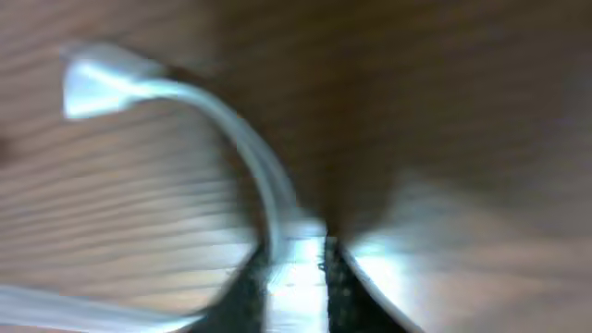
Relative to the camera, the small white plug near x=92, y=79 sits at a depth of 8 cm.
The spot at pixel x=420, y=130 has a depth from the camera of 7 cm.
Relative to the camera, the spot at pixel x=204, y=38 sits at a depth of 7 cm.
